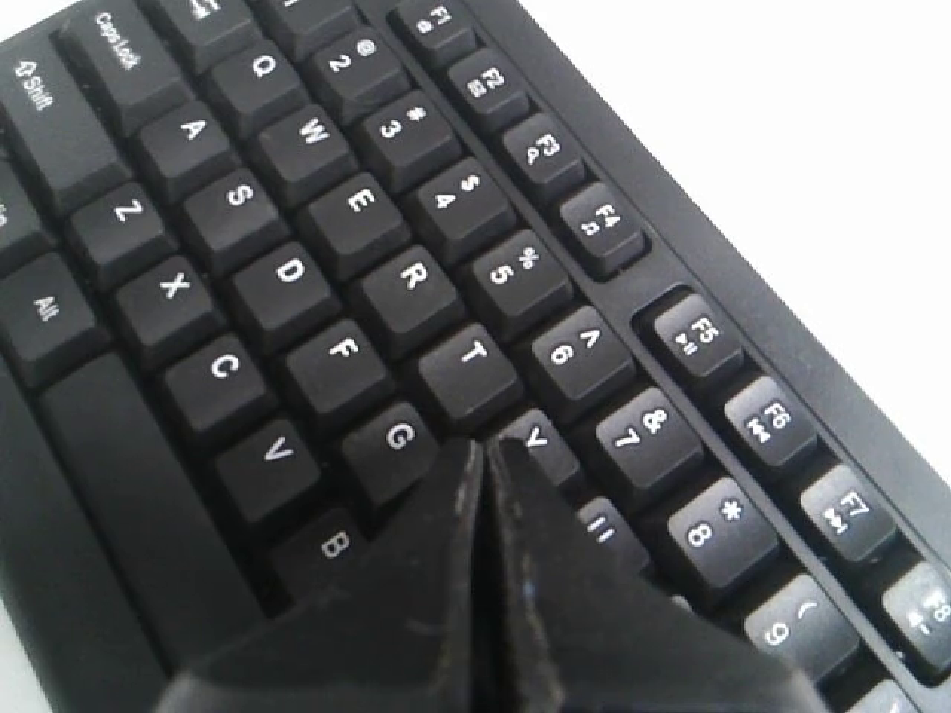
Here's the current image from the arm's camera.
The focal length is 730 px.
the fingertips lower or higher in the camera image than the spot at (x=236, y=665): Higher.
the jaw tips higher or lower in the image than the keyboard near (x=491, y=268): Lower.
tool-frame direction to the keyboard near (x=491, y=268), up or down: Up.
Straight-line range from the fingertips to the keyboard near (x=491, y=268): 4.8 cm.
